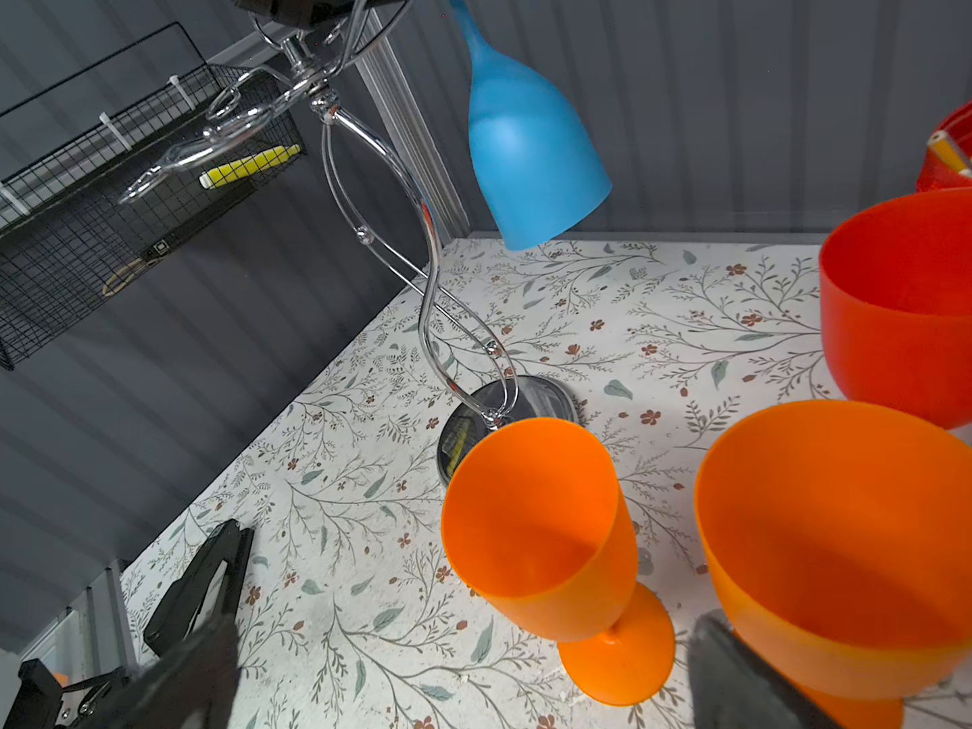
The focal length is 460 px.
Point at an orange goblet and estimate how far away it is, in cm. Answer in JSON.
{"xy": [871, 540], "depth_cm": 18.7}
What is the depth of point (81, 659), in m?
0.528
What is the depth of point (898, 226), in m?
0.222
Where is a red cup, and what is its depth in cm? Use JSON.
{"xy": [956, 275], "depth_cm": 22.0}
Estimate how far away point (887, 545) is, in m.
0.181
